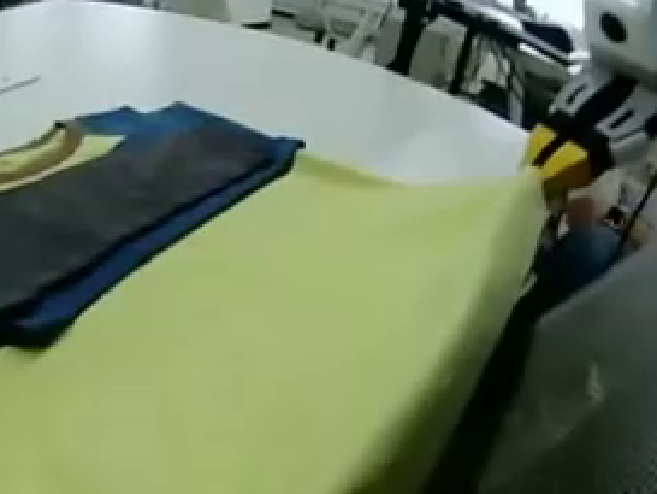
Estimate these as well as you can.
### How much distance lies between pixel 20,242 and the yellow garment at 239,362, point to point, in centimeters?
I'd say 16.8 cm.

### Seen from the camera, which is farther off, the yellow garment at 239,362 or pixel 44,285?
Probably pixel 44,285.

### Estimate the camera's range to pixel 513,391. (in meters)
Maybe 0.251 m.

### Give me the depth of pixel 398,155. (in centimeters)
Looks like 50.7 cm.

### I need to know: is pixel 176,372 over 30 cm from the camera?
no

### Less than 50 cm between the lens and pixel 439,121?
no

